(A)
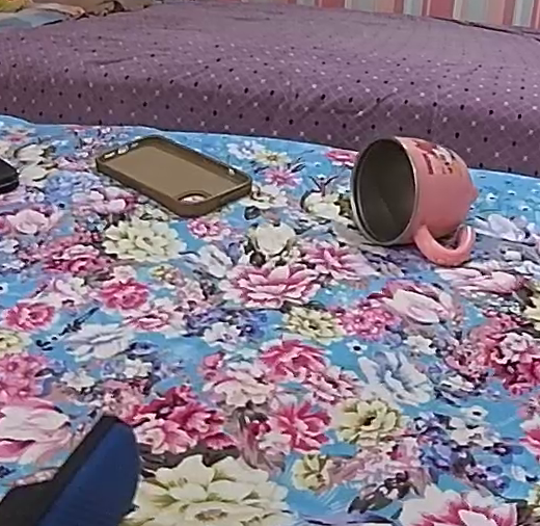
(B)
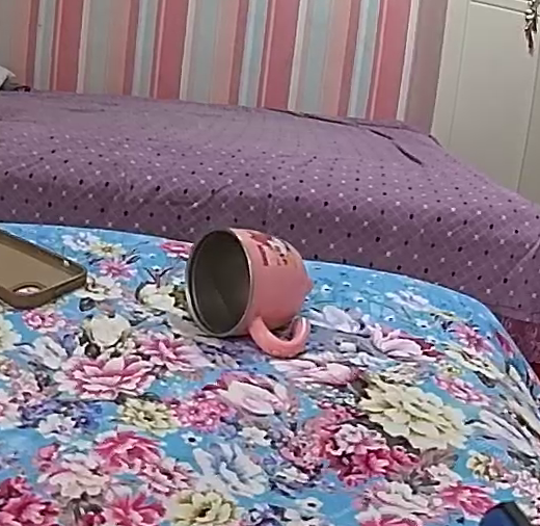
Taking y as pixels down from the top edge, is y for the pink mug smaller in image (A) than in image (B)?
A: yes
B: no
A
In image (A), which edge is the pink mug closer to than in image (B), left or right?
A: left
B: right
B
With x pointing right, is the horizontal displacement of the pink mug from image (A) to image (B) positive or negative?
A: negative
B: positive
A
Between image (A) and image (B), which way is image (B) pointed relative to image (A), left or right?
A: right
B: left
A
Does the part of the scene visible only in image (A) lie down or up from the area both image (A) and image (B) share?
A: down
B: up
A
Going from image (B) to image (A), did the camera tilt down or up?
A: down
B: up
A
